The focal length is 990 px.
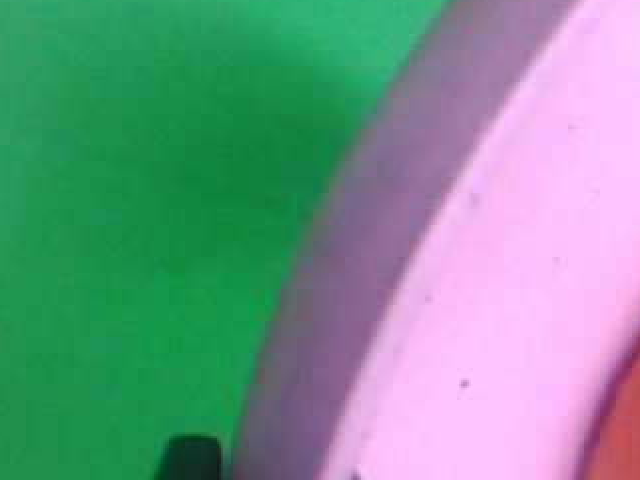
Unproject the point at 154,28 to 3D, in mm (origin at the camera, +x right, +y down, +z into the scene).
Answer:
(-46, -59, 274)

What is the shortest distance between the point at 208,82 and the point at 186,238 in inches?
1.87

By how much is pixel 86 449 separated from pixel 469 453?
191 millimetres

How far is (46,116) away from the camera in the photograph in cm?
26.1

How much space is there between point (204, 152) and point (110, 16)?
0.051 meters

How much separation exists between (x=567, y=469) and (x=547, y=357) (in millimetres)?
20

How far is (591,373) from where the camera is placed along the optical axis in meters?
0.149

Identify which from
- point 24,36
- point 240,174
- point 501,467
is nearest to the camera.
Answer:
point 501,467

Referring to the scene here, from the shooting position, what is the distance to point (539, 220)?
0.134m

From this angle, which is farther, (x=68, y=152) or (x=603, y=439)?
(x=68, y=152)

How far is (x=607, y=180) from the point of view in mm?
137

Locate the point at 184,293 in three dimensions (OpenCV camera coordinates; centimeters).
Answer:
(-4.2, 1.7, 30.8)

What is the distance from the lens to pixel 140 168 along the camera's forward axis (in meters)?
0.284

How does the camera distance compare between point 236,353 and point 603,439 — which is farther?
point 236,353

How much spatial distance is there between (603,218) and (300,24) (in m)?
0.186

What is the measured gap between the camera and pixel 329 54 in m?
0.319

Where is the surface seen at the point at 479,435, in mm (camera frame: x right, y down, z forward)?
(22, 27, 137)

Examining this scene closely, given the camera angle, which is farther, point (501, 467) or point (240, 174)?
point (240, 174)

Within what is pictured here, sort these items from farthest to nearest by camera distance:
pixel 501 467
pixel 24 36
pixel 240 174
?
pixel 240 174 → pixel 24 36 → pixel 501 467

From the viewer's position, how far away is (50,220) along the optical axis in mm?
270

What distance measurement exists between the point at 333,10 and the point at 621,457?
0.199 m

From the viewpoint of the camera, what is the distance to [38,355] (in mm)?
280

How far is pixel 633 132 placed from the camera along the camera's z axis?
136 mm
